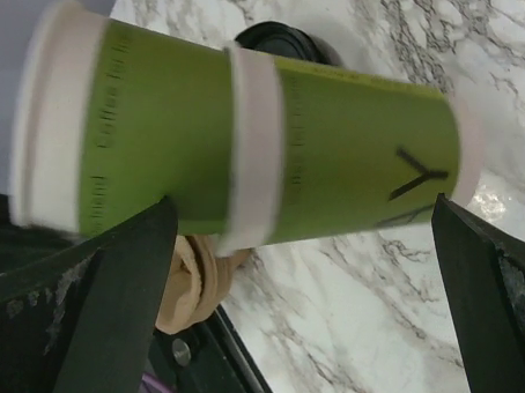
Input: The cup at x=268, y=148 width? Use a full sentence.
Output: To grasp the cup at x=268, y=148, the gripper must open about 7.5 centimeters.
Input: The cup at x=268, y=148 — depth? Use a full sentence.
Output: The camera sees the cup at x=268, y=148 at a depth of 14.9 centimeters.
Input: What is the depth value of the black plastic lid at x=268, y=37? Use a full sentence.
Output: The camera depth at the black plastic lid at x=268, y=37 is 33.3 centimeters.
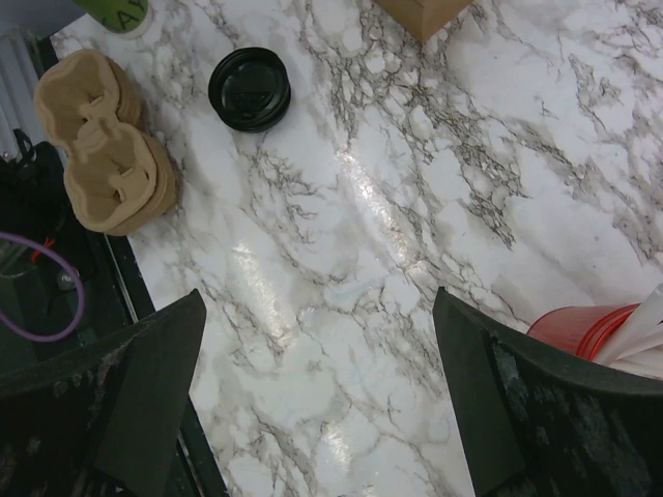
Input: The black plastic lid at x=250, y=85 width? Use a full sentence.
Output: To grasp the black plastic lid at x=250, y=85, the gripper must open about 8.9 centimeters.
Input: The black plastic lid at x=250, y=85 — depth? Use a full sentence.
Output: The camera sees the black plastic lid at x=250, y=85 at a depth of 46.2 centimeters.
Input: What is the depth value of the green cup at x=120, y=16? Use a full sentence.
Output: The camera depth at the green cup at x=120, y=16 is 50.4 centimeters.
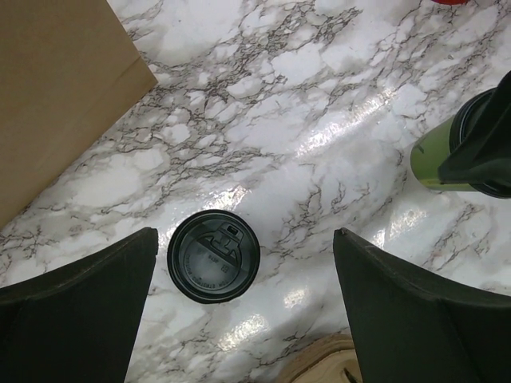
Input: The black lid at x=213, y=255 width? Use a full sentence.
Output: To grasp the black lid at x=213, y=255, the gripper must open about 9.2 centimeters.
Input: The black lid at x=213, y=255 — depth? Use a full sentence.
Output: The camera sees the black lid at x=213, y=255 at a depth of 32.0 centimeters.
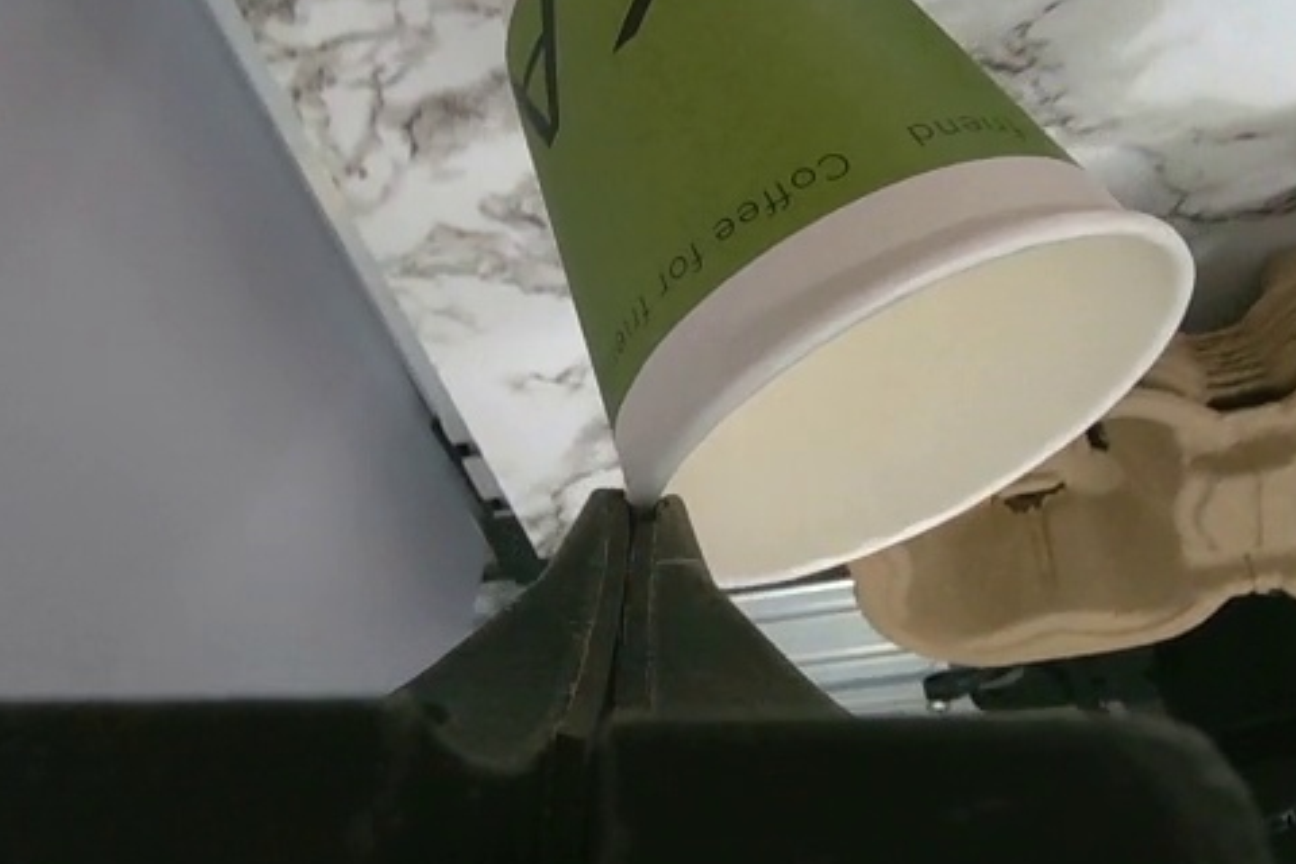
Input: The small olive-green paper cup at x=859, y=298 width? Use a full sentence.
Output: To grasp the small olive-green paper cup at x=859, y=298, the gripper must open about 7.2 centimeters.
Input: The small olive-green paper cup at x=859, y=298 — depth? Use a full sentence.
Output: The camera sees the small olive-green paper cup at x=859, y=298 at a depth of 11.9 centimeters.
